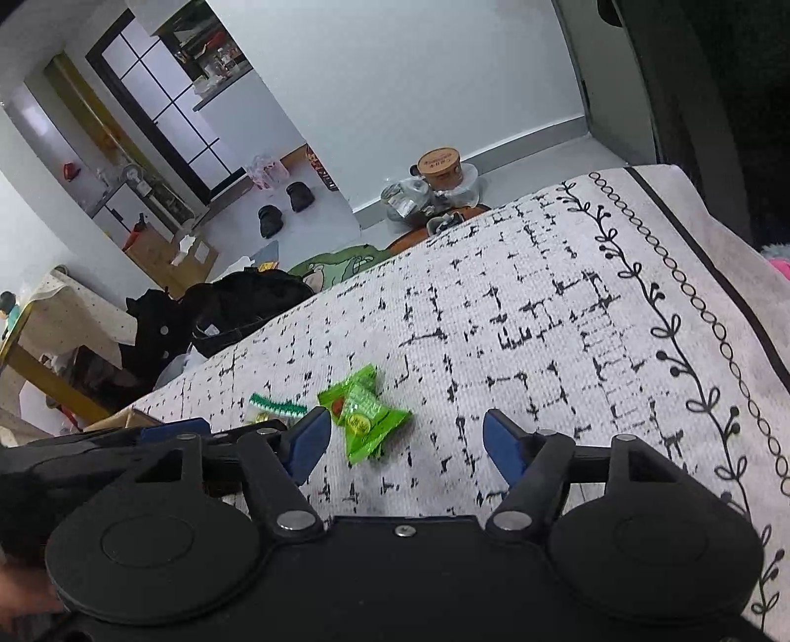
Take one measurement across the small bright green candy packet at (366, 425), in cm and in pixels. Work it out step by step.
Physical span ~ 3.9 cm
Opposite edges: (348, 459), (380, 401)
Span in the image = sqrt((380 - 348)**2 + (459 - 401)**2) = 66 px
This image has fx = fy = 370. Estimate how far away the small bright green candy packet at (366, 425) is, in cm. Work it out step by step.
Distance = focal length * physical span / span in the image = 370 * 3.9 / 66 = 21.9 cm
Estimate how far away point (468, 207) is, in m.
1.08
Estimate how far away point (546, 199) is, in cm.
27.1
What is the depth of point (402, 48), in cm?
87.1
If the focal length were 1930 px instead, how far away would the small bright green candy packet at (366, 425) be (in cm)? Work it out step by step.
Distance = focal length * physical span / span in the image = 1930 * 3.9 / 66 = 114.0 cm
